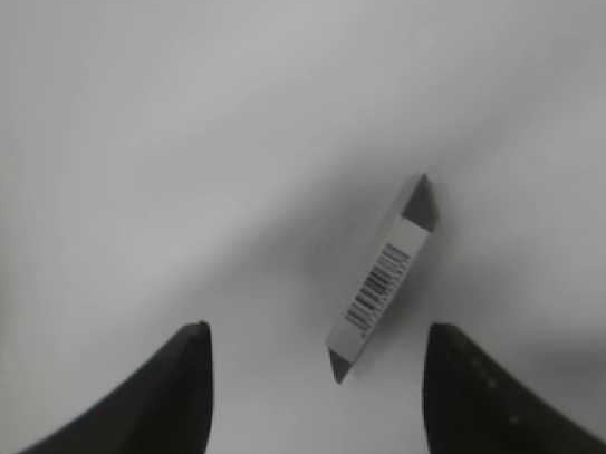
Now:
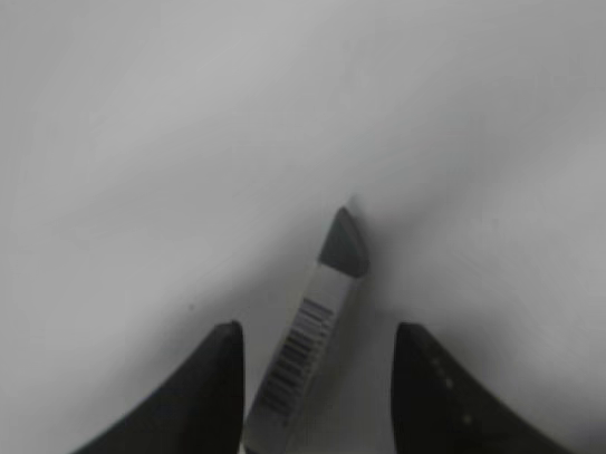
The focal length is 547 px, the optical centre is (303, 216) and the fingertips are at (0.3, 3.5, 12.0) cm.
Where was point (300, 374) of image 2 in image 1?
[379, 301]
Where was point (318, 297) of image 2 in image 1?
[398, 243]
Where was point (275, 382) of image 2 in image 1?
[357, 304]
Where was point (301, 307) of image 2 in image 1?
[384, 250]
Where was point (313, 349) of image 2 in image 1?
[390, 283]
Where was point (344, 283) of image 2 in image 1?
[421, 235]
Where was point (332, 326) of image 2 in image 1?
[408, 266]
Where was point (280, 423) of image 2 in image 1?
[359, 334]
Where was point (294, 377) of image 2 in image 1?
[373, 302]
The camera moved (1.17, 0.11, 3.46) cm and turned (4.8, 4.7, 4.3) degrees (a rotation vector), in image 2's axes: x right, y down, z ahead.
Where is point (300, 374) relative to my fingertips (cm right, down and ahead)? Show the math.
Match in image 1: (379, 301)
Lens distortion: small
Corrected for the turn = (379, 301) rotated by (-4.8, -4.7, -4.3) degrees = (342, 343)
Parallax in x = 342 - 300 = 42 px
Pixels from centre = 342 - 303 = 39 px
Depth = (focal length · move right - pixels from centre · move ahead) / parallax = (547 · 1.17 - 39 · 3.46) / 42 = (639.99 - 134.94) / 42 = 505.05 / 42 = 12.0 cm
Right of the camera = (x - centre x) · depth / focal length = (300 - 303) · 12.0 / 547 = -0.1 cm
Down from the camera = (y - centre y) · depth / focal length = (374 - 216) · 12.0 / 547 = 3.5 cm
From the fingertips = (right, down, depth) - fingertips = (-0.1, 3.5, 12.0) - (0.3, 3.5, 12.0) = (-0.4, 0.0, 0.0) cm
Is that point where the fingertips would close? yes
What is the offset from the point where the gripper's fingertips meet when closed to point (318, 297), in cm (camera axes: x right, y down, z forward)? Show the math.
Match in image 1: (398, 243)
Lens distortion: small
Corrected for the turn = (398, 243) rotated by (-4.8, -4.7, -4.3) degrees = (356, 283)
Parallax in x = 356 - 318 = 38 px
Pixels from centre = 356 - 303 = 53 px
Depth = (focal length · move right - pixels from centre · move ahead) / parallax = (547 · 1.17 - 53 · 3.46) / 38 = (639.99 - 183.38) / 38 = 456.61 / 38 = 12.0 cm
Right of the camera = (x - centre x) · depth / focal length = (318 - 303) · 12.0 / 547 = 0.3 cm
Down from the camera = (y - centre y) · depth / focal length = (297 - 216) · 12.0 / 547 = 1.8 cm
From the fingertips = (right, down, depth) - fingertips = (0.3, 1.8, 12.0) - (0.3, 3.5, 12.0) = (0.0, -1.7, 0.0) cm
Is that point where the fingertips would close? maybe
